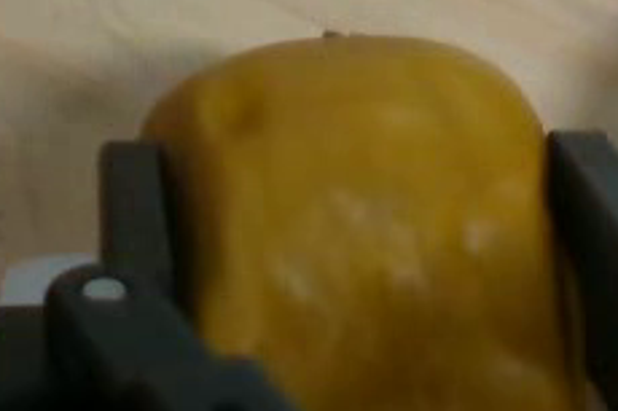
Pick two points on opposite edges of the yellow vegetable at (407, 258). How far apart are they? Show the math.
Real size: about 4.0 cm
Edge pixels: (193, 292), (551, 236)
Size in the image = sqrt((551 - 193)^2 + (292 - 236)^2) = 362 px
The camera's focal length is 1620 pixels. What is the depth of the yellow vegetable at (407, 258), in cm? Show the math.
Distance from the camera = focal length * real size / size in the image = 1620 * 4.0 / 362 = 17.9 cm
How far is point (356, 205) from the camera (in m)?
0.173
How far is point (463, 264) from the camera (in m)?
0.171
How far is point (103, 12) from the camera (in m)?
0.250
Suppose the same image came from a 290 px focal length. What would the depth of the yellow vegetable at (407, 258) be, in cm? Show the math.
Distance from the camera = focal length * real size / size in the image = 290 * 4.0 / 362 = 3.2 cm
